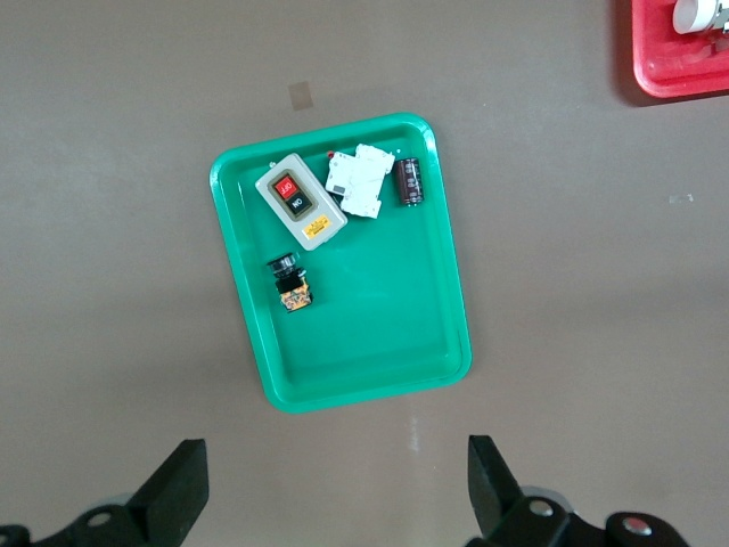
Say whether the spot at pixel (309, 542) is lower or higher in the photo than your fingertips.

lower

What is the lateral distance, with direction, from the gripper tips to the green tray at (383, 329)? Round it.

right 1 inch

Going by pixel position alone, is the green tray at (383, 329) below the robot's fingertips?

no

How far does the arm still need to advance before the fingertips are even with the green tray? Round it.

16 inches

